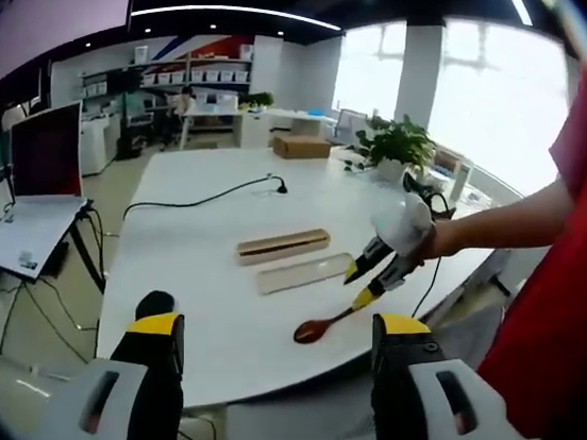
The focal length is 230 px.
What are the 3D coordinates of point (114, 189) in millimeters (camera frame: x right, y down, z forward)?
(-2243, -363, 2146)

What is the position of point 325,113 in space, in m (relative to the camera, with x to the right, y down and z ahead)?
(0.709, -2.300, 4.446)

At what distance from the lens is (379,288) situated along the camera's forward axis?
329mm

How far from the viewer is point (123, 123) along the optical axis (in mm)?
3049

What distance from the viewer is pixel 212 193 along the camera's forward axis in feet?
2.383

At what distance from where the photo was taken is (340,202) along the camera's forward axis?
31.74 inches

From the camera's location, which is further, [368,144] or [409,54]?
[409,54]

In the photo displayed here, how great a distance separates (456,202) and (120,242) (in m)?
1.519

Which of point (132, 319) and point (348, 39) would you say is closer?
point (132, 319)

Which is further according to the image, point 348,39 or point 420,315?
point 348,39

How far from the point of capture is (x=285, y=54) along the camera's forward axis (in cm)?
464.9

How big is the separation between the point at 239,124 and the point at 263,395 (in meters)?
3.218

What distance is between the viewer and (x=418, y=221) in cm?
23.9

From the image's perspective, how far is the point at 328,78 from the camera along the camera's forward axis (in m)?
4.229

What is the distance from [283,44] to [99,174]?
5114mm

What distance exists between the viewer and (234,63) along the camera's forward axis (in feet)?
14.330

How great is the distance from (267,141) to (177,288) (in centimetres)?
292.9

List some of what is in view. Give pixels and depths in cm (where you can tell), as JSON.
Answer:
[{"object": "black cable", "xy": [204, 199]}, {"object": "cardboard box", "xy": [302, 146], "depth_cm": 116.2}, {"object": "spoon", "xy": [319, 328], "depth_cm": 35.5}, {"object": "potted plant", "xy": [392, 145], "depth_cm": 102.0}, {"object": "laptop", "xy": [39, 185]}]
